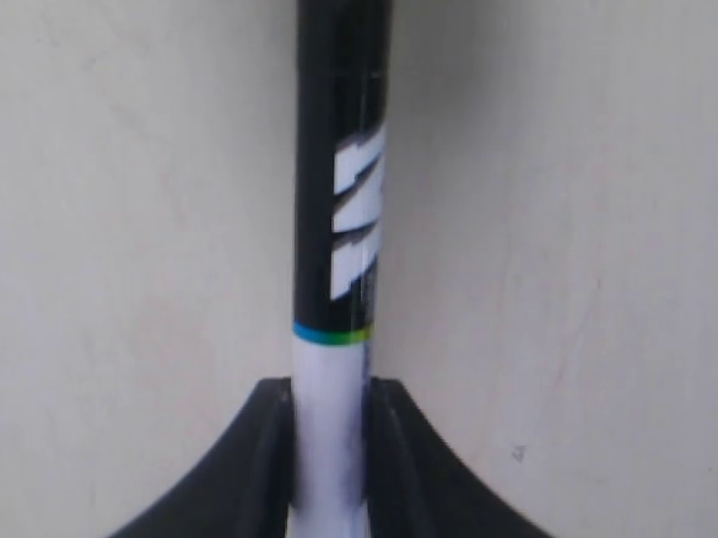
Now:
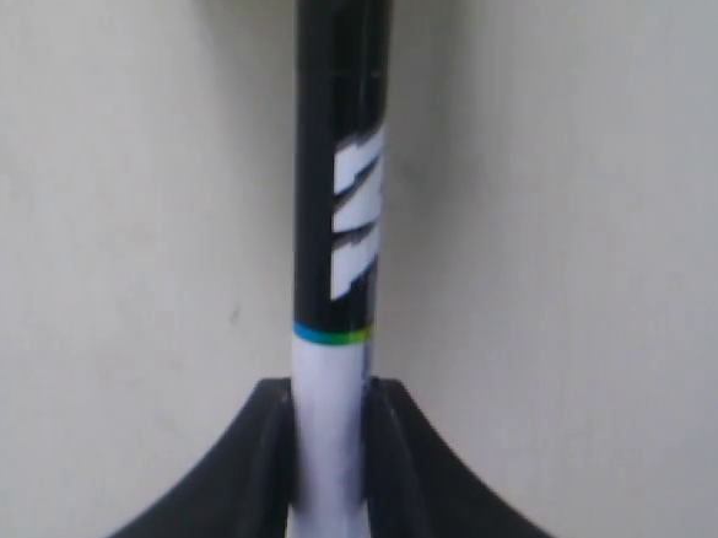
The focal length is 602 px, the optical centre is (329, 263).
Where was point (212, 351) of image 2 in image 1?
[171, 41]
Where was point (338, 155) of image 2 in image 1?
moved
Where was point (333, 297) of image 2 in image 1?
moved
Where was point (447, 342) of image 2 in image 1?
[453, 33]
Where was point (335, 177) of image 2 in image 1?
moved
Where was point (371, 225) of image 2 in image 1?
moved
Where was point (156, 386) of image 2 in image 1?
[99, 88]
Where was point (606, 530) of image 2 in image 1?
[617, 280]
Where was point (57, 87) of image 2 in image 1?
out of view
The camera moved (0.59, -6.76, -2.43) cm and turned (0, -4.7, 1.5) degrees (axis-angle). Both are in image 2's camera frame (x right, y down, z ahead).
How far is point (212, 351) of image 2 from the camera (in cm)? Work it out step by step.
Same point in image 1: (171, 41)
Lens distortion: small
With the camera's turn undone = (171, 41) rotated by (0, 4.7, -1.5) degrees = (217, 49)
Disparity in y = 49 − 351 = -302 px
Pixels from centre = 49 − 263 = -214 px
Depth = (focal length × move down − pixels from centre × move ahead) / disparity = (602 × (-6.76) − (-214) × (-2.43)) / (-302) = (-4069.52 − 520.02) / (-302) = -4589.54 / (-302) = 15.2 cm
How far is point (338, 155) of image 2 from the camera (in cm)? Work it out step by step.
Same point in image 1: it moved, so can't triangulate
Estimated depth ≈ 9.0 cm
